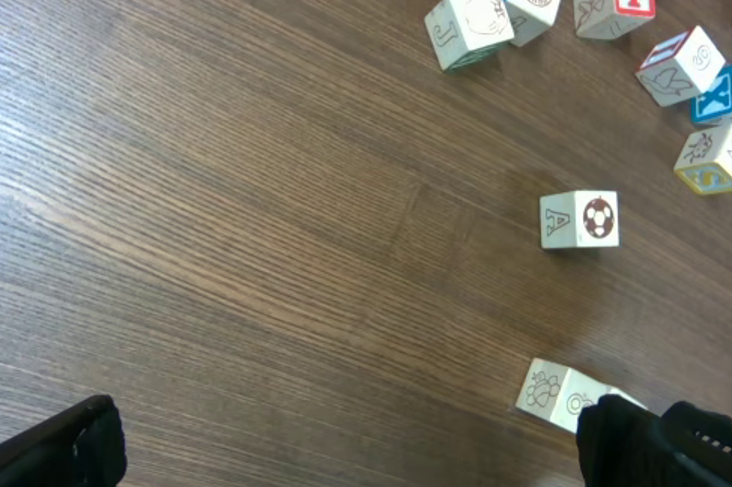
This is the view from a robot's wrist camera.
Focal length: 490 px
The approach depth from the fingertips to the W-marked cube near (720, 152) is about 8.7 inches.
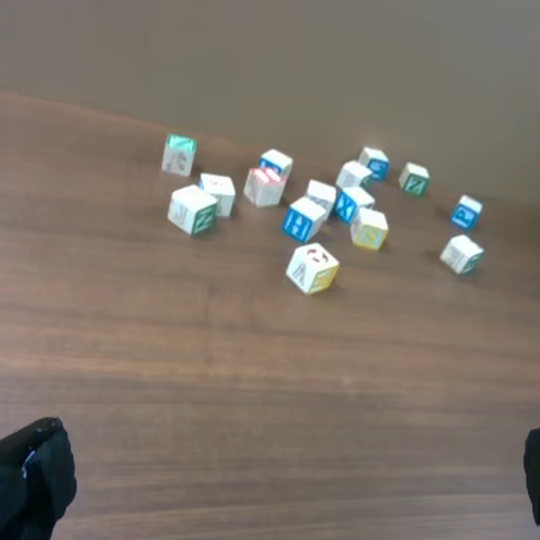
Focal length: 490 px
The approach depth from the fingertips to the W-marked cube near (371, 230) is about 16.1 inches.
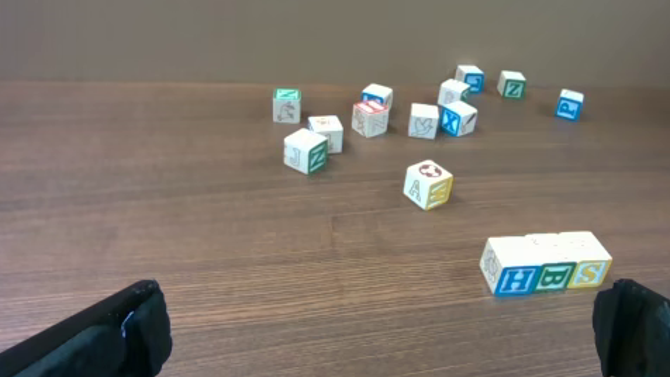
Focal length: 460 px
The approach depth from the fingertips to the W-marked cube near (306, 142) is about 12.4 inches.
